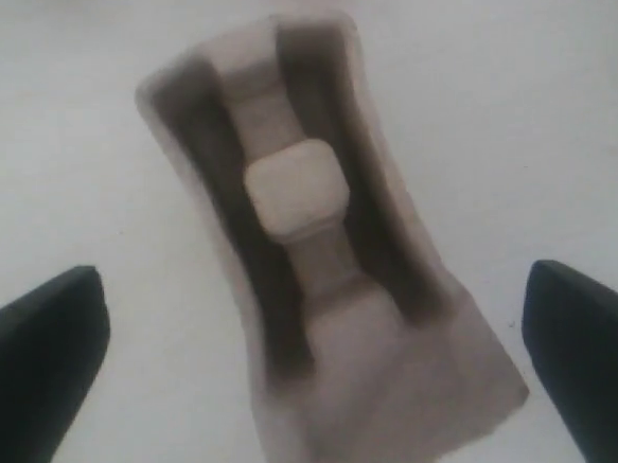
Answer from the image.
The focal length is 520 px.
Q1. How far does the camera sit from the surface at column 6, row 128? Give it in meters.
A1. 0.191 m

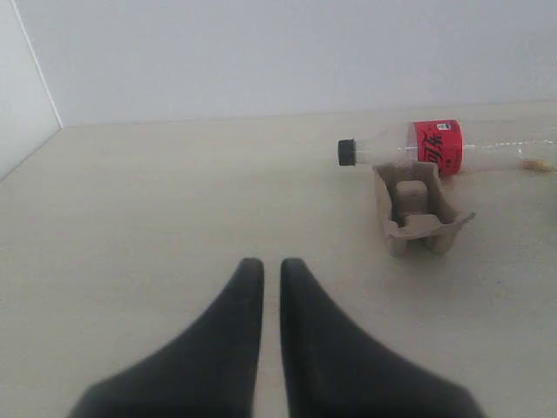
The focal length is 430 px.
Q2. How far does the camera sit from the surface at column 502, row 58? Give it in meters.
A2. 0.616 m

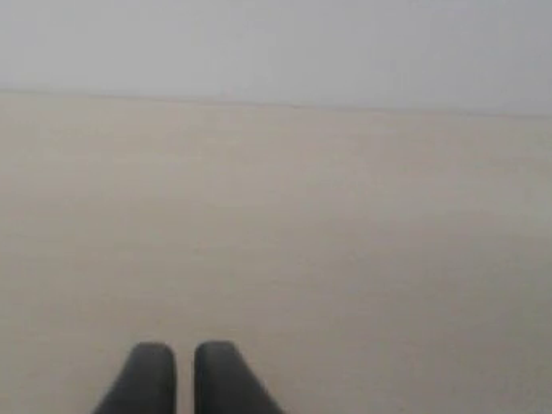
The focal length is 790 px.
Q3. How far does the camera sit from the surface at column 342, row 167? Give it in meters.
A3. 0.607 m

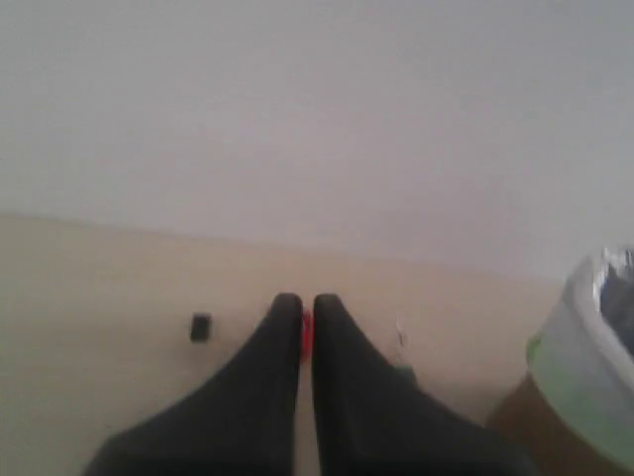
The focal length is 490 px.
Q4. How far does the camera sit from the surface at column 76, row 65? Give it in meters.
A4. 0.540 m

